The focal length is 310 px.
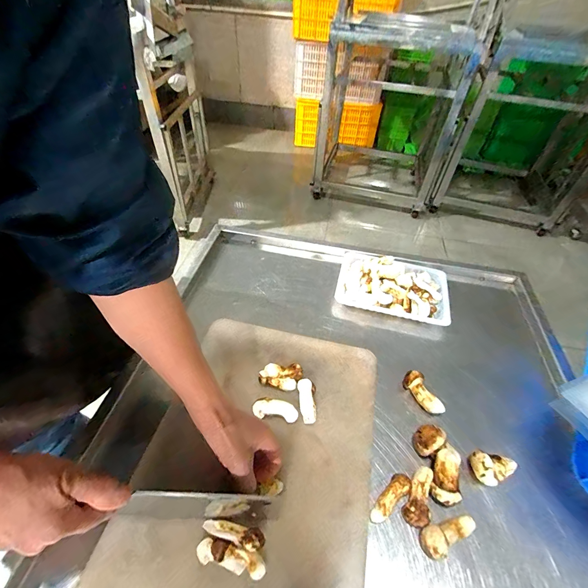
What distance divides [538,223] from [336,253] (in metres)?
1.514

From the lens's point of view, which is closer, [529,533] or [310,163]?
[529,533]

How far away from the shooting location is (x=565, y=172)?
1728 millimetres

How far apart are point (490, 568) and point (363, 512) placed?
15.3 cm

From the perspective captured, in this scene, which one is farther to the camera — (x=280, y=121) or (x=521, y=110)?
(x=280, y=121)

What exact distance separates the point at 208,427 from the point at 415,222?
164.1 centimetres

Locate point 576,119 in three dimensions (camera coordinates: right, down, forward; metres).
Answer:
(1.441, -0.890, 1.573)

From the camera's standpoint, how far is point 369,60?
173.2 centimetres

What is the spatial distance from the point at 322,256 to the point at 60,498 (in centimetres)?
56.1

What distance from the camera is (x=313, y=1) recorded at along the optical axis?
1719 millimetres

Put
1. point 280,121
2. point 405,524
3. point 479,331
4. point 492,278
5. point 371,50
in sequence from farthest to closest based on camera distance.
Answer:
point 280,121 > point 371,50 > point 492,278 > point 479,331 > point 405,524

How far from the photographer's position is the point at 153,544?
1.098 ft

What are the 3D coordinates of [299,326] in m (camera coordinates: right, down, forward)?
(0.010, 0.060, 0.560)

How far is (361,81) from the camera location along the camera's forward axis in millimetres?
1816

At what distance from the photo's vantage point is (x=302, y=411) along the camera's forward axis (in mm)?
435

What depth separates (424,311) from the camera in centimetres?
56.1

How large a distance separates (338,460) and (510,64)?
205.4 centimetres

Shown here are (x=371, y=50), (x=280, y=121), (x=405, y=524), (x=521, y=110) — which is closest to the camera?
(x=405, y=524)

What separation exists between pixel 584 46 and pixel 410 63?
0.781 metres

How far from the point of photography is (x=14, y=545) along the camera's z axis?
24.4 centimetres

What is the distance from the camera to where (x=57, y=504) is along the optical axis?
0.256m

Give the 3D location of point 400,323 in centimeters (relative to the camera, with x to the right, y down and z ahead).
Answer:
(20.4, 5.7, 59.1)
